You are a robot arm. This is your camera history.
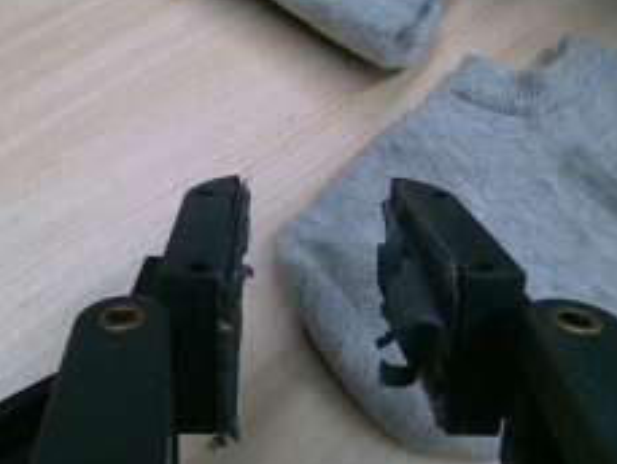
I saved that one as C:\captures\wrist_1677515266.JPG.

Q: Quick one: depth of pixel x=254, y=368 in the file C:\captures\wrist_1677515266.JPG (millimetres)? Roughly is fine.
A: approximately 129 mm
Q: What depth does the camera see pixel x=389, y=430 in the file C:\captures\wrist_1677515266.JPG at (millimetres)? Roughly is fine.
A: approximately 127 mm
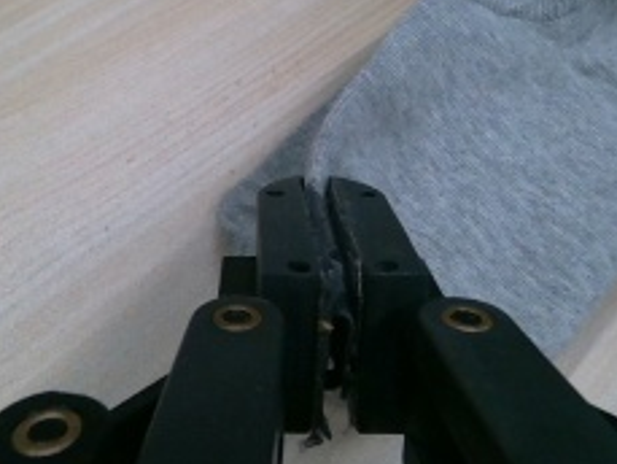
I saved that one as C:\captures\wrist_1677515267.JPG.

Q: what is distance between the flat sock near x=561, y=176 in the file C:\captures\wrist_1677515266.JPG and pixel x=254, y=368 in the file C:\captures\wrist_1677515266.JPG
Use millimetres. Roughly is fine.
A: approximately 101 mm
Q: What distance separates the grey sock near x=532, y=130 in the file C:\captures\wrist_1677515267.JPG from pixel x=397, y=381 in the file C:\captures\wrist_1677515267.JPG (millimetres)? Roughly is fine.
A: approximately 99 mm
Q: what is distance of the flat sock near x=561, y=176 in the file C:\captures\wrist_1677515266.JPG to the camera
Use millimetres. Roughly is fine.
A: approximately 168 mm
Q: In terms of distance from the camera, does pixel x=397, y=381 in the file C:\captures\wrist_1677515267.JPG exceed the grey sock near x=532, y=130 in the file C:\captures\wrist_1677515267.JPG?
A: no
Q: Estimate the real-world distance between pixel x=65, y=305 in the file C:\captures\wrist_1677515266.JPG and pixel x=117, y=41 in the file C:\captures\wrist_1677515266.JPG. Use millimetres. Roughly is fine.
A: approximately 83 mm
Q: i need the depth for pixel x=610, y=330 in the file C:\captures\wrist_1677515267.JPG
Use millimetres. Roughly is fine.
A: approximately 153 mm
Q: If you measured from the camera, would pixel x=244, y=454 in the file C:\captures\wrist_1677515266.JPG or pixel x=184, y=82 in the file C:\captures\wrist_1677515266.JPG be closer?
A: pixel x=244, y=454 in the file C:\captures\wrist_1677515266.JPG
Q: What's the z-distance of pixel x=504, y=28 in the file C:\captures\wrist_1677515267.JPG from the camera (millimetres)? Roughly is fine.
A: approximately 165 mm
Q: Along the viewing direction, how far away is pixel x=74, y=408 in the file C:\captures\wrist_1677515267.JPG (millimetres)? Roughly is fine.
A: approximately 62 mm
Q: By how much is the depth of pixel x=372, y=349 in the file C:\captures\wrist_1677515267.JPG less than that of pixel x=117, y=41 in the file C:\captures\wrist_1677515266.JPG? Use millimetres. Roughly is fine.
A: 89 mm
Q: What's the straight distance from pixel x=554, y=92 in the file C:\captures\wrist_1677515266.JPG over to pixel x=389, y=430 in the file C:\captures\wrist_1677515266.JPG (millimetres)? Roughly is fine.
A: approximately 109 mm
